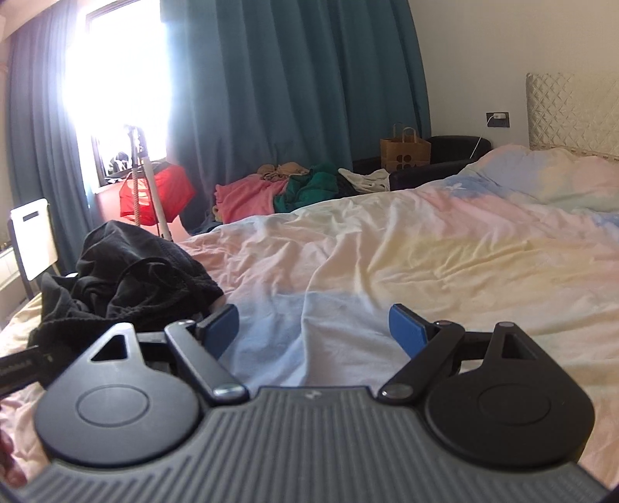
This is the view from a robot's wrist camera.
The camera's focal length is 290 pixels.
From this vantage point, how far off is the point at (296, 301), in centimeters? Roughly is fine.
Estimated at 42 cm.

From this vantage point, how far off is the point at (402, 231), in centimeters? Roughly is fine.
Estimated at 61 cm.

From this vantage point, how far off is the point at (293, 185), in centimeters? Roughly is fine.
Estimated at 148 cm.

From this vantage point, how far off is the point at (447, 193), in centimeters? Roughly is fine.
Estimated at 79 cm.

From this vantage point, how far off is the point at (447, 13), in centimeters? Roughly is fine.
Estimated at 129 cm.

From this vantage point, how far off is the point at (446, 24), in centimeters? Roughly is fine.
Estimated at 136 cm.

